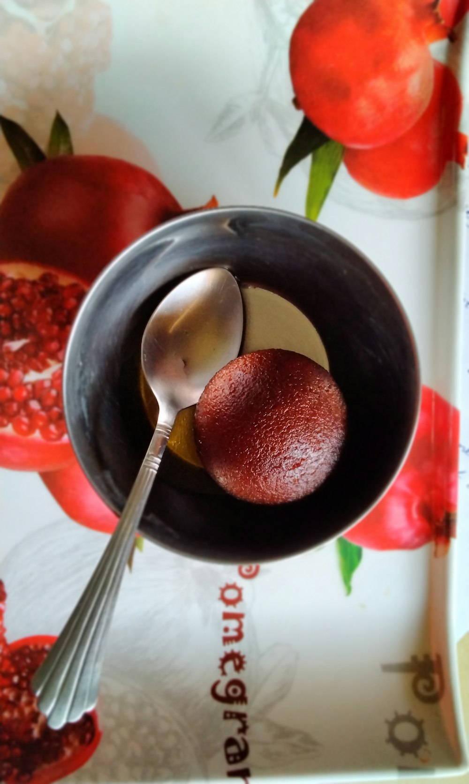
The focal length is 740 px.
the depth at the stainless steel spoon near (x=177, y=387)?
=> Approx. 24 centimeters.
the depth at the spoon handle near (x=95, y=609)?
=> Approx. 20 centimeters.
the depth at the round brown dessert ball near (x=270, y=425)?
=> Approx. 24 centimeters.
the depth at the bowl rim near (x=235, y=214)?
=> Approx. 22 centimeters.
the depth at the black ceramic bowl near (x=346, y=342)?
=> Approx. 25 centimeters.
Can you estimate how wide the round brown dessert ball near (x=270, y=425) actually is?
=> Approx. 5 centimeters.
